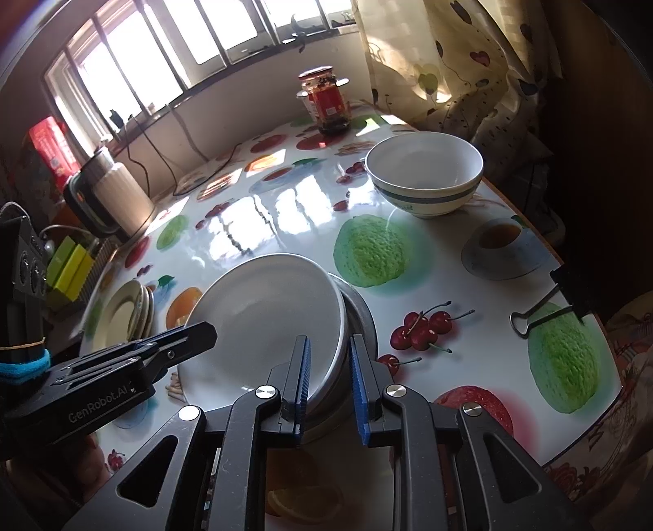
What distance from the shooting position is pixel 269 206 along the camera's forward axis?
1.097ft

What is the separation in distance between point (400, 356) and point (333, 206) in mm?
190

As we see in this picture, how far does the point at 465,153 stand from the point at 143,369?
295 millimetres

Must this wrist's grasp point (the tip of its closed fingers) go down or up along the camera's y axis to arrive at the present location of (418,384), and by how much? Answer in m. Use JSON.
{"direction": "down", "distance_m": 0.036}

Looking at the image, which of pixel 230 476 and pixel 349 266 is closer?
pixel 230 476

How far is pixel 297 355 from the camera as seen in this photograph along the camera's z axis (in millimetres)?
100

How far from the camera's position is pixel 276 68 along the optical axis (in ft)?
1.561

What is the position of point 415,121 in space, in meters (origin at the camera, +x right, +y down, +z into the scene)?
(0.212, -0.372, 0.486)

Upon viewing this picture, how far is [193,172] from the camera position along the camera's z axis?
60.2cm

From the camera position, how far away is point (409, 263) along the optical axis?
0.210 metres

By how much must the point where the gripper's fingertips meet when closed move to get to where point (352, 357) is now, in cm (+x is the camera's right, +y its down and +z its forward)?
(1.0, -0.2, -2.5)

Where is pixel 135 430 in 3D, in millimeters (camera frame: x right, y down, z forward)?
(-221, 177, 186)

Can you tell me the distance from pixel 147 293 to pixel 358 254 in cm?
27.9

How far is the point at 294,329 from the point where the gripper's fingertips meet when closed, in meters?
0.032

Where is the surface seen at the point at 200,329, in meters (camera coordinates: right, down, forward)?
(-0.080, 0.033, 0.143)

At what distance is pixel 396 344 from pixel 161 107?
811 millimetres

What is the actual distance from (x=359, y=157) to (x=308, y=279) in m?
0.272

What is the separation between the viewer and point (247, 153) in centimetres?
51.6

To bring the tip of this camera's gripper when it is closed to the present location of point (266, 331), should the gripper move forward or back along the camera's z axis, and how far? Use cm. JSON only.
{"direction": "forward", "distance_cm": 3.2}

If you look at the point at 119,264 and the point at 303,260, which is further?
the point at 119,264

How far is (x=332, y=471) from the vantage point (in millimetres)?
131

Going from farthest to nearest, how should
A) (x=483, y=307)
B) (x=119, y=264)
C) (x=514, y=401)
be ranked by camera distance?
(x=119, y=264), (x=483, y=307), (x=514, y=401)

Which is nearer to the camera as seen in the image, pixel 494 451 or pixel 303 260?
pixel 494 451

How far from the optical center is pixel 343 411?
12.1cm

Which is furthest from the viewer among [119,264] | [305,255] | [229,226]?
[119,264]

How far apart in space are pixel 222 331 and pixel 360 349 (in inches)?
4.13

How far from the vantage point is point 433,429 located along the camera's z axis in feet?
0.186
